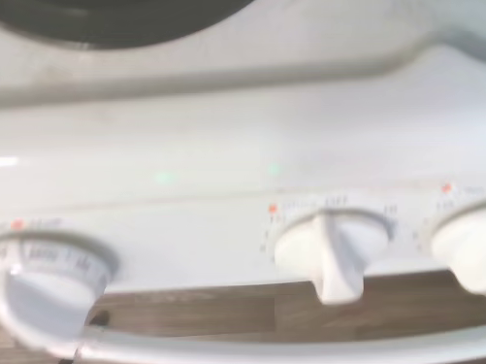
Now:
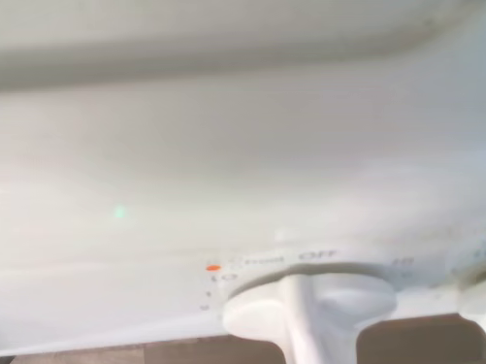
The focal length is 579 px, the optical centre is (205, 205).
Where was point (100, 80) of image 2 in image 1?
[217, 91]
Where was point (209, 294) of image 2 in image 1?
[267, 234]
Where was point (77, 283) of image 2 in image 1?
[189, 218]
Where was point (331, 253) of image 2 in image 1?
[345, 199]
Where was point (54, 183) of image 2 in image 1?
[193, 145]
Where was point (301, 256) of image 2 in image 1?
[326, 201]
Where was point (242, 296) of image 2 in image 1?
[288, 234]
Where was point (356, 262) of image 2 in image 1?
[361, 208]
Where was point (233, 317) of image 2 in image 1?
[282, 250]
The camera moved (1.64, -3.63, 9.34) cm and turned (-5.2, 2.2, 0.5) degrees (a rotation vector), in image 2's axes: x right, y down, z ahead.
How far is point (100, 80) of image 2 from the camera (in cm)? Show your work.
Same point in image 1: (217, 91)
Lens distortion: small
Corrected for the turn = (217, 91) rotated by (5.2, -2.2, -0.5) degrees = (194, 35)
Parallax in x = 194 − 100 = 94 px
Pixels from centre = 194 − 205 = -11 px
Depth = (focal length × move right − pixels from centre × move ahead) ÷ parallax = (579 × 1.64 − (-11) × 9.34) ÷ 94 = (949.56 − (-102.74)) ÷ 94 = 1052.3 ÷ 94 = 11.2 cm
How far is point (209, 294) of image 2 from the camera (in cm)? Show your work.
Same point in image 1: (267, 234)
Lens distortion: small
Corrected for the turn = (267, 234) rotated by (5.2, -2.2, -0.5) degrees = (245, 181)
Parallax in y = 181 − 294 = -113 px
Pixels from centre = 181 − 205 = -24 px
Depth = (focal length × move down − pixels from centre × move ahead) ÷ parallax = (579 × (-3.63) − (-24) × 9.34) ÷ (-113) = (-2101.77 − (-224.16)) ÷ (-113) = -1877.61 ÷ (-113) = 16.6 cm
